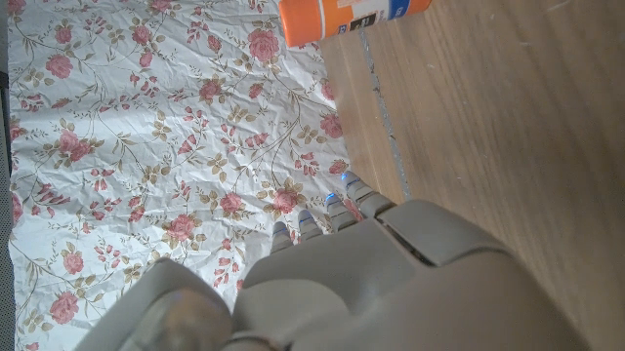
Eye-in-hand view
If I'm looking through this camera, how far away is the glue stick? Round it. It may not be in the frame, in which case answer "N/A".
approx. 0.15 m
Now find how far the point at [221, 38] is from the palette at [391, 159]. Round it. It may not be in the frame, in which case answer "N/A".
N/A
